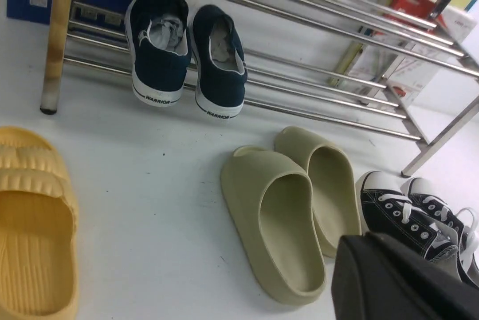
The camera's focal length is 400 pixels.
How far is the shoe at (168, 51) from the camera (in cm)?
51.3
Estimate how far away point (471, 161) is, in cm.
88.1
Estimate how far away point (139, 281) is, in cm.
42.2
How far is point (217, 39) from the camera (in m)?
0.590
